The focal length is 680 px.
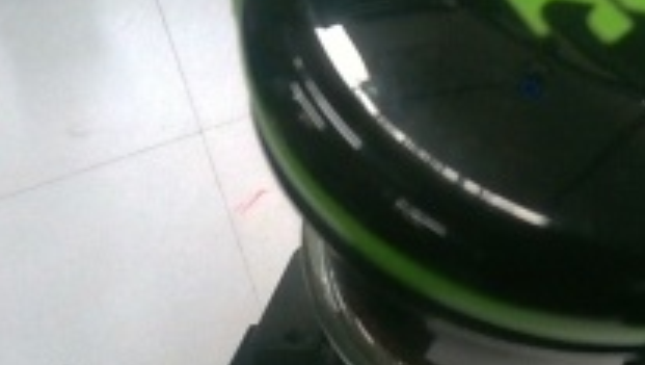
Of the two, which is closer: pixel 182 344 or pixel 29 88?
pixel 182 344

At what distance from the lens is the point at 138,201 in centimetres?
27.8

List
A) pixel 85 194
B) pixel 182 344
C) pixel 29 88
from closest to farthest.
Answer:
pixel 182 344, pixel 85 194, pixel 29 88

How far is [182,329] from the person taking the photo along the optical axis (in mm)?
247

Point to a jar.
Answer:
(578, 154)

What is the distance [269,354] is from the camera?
7.6 centimetres

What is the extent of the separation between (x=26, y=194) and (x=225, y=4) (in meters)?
0.12

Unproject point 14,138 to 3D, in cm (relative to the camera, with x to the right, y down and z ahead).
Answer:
(-12.5, -1.7, 30.3)

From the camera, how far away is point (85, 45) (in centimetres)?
32.7

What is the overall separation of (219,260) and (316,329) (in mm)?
185

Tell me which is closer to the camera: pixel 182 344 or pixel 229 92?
pixel 182 344

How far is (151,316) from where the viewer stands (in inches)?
9.89

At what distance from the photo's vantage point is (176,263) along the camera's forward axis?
0.26 meters

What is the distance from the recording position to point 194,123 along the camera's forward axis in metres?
0.30

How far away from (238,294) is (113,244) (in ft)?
0.18

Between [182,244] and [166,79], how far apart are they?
0.270 feet

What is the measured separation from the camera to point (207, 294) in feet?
0.83

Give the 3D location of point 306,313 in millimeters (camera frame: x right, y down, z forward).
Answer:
(-2, 16, 83)
